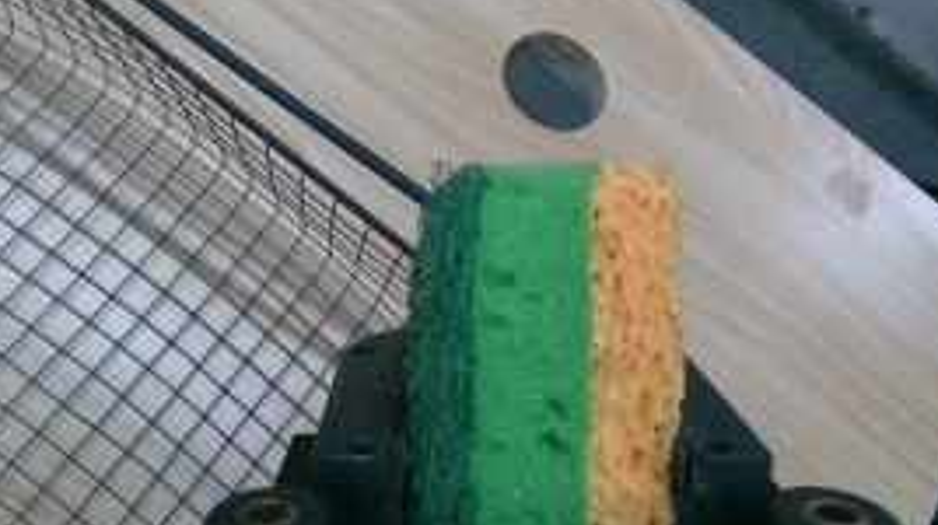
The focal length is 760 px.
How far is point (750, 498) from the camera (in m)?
0.074
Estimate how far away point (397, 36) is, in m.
0.324
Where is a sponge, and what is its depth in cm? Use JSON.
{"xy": [544, 327], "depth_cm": 7.4}
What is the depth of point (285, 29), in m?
0.312
